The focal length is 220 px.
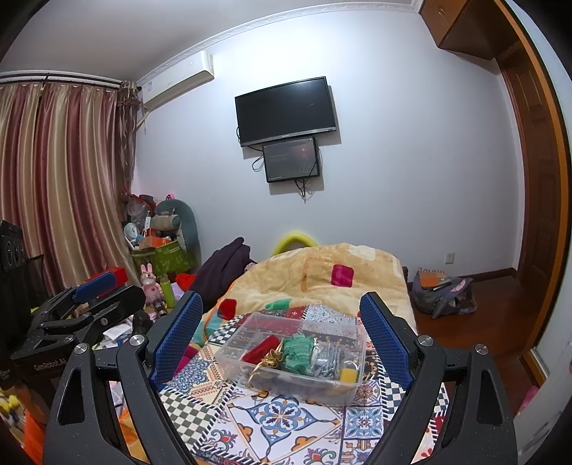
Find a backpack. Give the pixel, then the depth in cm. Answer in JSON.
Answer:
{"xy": [443, 293], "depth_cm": 110.6}

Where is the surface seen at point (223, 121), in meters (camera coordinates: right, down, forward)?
(-0.468, -0.973, 1.636)

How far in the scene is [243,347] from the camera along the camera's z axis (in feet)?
1.432

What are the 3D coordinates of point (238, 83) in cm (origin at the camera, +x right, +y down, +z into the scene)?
(-34.3, -129.4, 151.2)

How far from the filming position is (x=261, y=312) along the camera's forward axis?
2.166 feet

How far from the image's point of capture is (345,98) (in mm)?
1337

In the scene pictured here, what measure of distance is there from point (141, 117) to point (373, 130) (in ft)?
7.709

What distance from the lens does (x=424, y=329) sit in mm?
1087

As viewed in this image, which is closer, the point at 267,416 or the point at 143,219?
the point at 267,416

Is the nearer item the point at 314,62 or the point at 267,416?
the point at 267,416

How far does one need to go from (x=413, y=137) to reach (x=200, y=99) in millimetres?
1807

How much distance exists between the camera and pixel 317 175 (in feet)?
4.886

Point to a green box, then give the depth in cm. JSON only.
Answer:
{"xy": [161, 259], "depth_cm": 159.6}

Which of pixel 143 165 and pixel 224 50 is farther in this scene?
pixel 143 165

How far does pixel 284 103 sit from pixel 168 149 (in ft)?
3.968

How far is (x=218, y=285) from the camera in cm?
97.2

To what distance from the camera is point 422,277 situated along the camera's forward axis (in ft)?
4.269

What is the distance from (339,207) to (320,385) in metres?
1.420

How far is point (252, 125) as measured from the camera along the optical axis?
1506 mm
